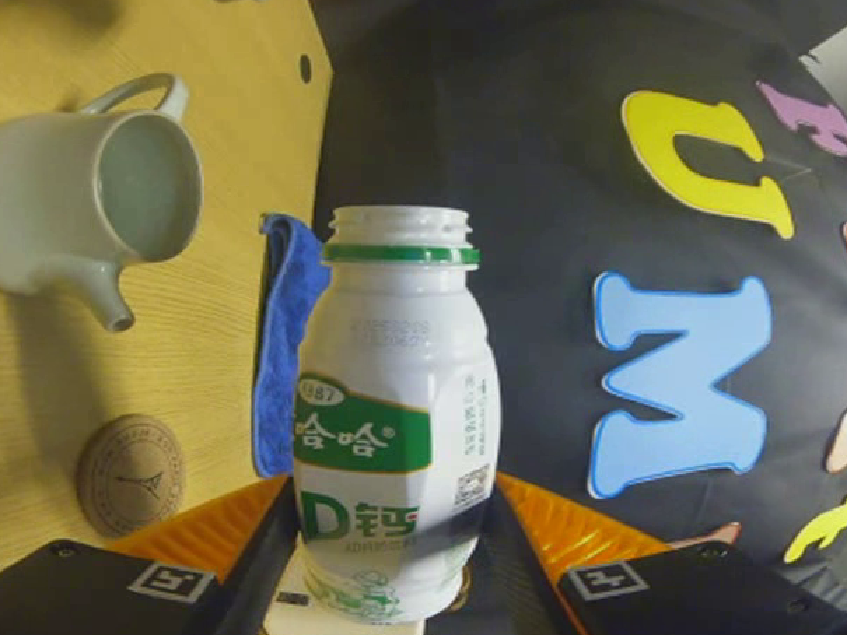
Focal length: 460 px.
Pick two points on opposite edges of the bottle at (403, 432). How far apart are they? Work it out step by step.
Physical size ≈ 5.4 cm
Edge pixels: (295, 420), (499, 443)
Size in the image = √((499 − 295)² + (443 − 420)²) = 205 px
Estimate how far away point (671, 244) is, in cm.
48.1
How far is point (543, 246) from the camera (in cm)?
50.9
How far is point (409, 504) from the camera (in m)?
0.11
